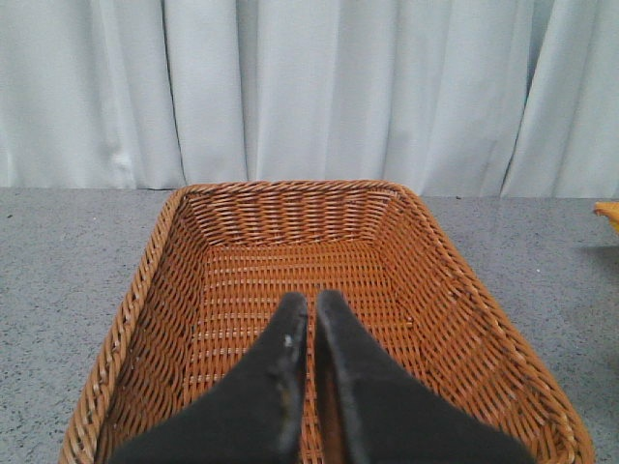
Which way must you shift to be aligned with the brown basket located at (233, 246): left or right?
Left!
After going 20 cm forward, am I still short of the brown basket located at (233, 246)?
yep
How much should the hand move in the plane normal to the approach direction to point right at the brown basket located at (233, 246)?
7.3 cm left, 13.1 cm down
